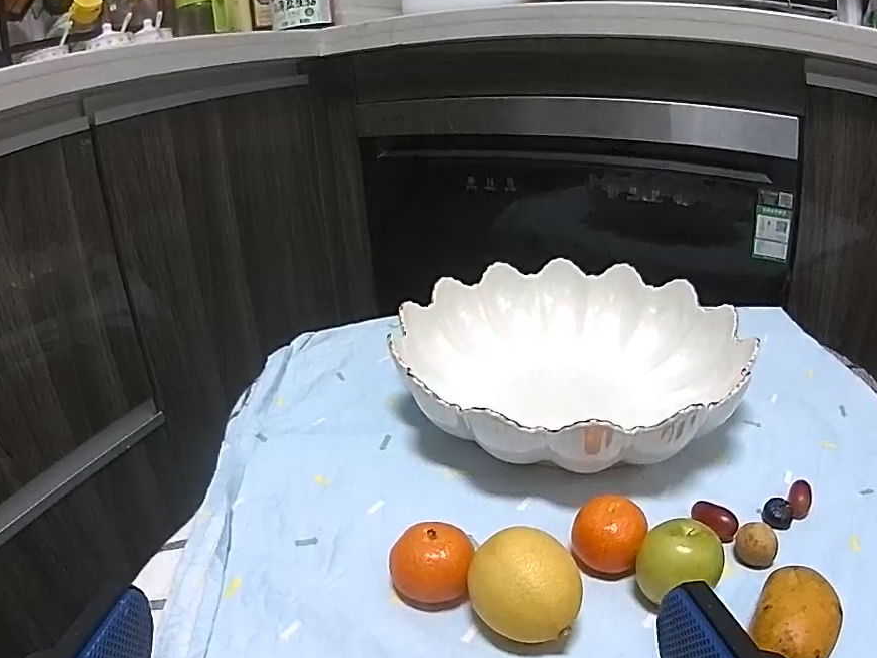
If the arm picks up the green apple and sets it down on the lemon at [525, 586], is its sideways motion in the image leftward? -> yes
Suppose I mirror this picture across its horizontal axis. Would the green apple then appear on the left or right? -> right
